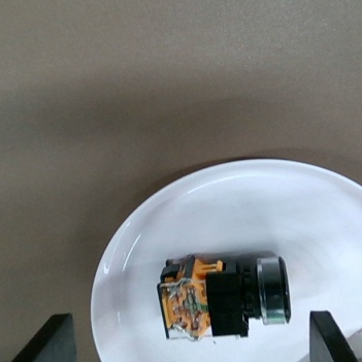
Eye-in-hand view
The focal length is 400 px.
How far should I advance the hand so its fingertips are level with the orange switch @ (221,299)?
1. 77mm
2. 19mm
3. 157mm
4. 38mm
4
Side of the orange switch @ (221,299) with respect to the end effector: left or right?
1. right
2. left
1
